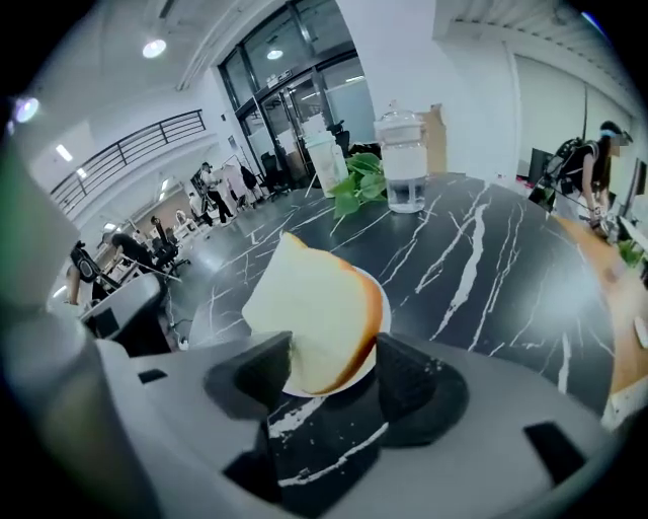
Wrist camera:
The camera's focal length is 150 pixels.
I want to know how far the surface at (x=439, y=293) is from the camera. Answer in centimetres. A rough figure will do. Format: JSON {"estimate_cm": 14}
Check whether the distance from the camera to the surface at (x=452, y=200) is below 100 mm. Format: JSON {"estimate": false}
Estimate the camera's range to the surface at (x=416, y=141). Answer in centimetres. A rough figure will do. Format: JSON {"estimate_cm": 19}
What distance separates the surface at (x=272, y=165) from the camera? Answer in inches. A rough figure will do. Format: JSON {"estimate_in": 137}
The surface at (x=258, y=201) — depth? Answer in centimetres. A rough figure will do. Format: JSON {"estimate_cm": 388}
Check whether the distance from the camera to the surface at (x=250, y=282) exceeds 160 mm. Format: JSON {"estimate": true}
